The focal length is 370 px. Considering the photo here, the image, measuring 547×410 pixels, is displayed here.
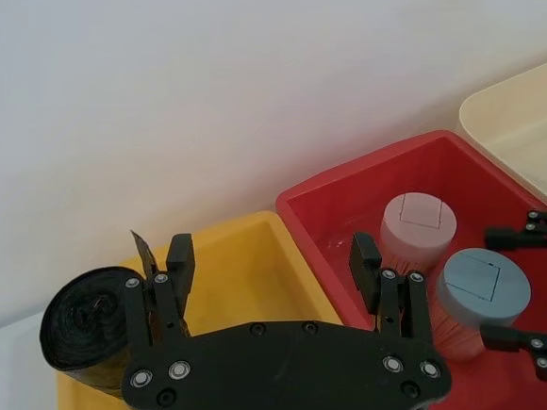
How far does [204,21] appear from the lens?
22.7cm

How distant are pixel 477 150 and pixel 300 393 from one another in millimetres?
319

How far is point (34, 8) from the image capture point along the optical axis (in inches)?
7.14

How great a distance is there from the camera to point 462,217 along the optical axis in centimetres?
35.4

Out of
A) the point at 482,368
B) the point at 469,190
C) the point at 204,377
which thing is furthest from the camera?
the point at 469,190

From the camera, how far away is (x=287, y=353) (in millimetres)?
97

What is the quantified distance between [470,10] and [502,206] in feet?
0.59

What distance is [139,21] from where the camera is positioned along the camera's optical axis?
209 mm

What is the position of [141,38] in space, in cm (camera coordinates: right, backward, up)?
(-7.7, -21.5, 9.7)

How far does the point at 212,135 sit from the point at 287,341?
20.5 cm

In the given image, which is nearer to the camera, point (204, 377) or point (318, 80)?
point (204, 377)

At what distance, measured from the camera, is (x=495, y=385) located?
0.27 m

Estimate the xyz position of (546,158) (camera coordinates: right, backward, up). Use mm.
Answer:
(315, -429, 53)

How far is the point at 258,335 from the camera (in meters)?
0.10

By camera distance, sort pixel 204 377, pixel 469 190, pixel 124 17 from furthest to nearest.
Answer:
pixel 469 190 > pixel 124 17 > pixel 204 377

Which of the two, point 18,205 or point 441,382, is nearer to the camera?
point 441,382

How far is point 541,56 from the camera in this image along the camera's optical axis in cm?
43.2

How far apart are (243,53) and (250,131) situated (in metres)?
0.06

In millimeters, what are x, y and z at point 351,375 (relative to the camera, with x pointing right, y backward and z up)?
(19, -90, -42)

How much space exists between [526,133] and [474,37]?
5.98 inches

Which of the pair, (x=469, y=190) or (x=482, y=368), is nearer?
(x=482, y=368)

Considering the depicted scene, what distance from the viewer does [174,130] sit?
261 millimetres

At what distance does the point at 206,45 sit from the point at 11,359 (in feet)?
0.95
